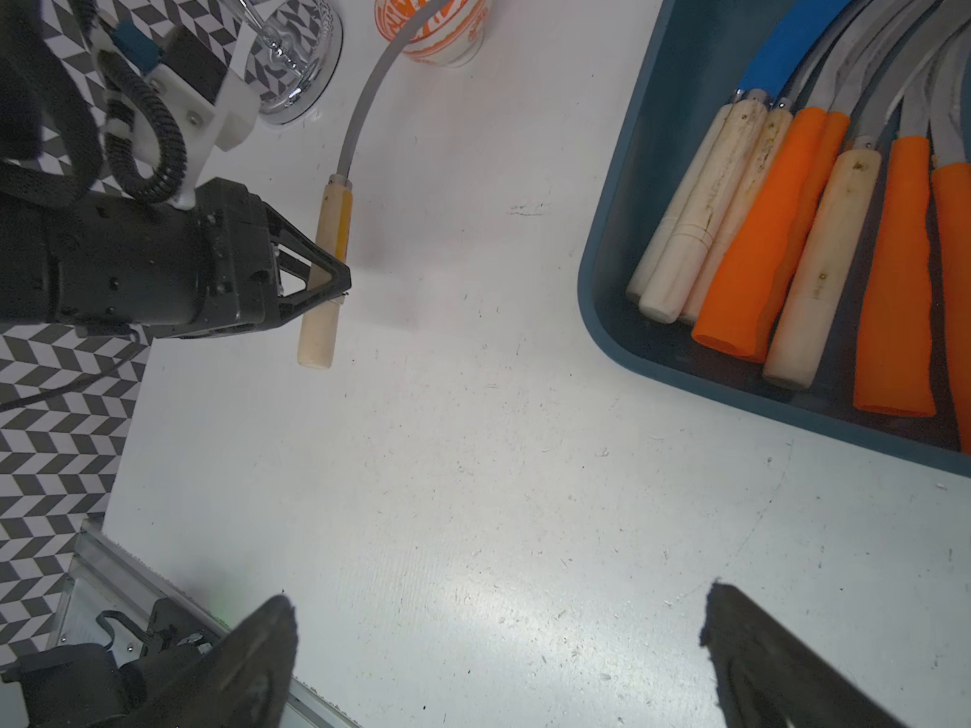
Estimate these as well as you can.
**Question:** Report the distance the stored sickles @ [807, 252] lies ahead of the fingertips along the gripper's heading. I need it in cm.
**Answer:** 17.6cm

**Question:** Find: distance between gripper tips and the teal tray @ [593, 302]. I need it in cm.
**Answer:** 17.6cm

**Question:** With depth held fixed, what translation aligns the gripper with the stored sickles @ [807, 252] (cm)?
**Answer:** 19.3cm to the right / 4.1cm up

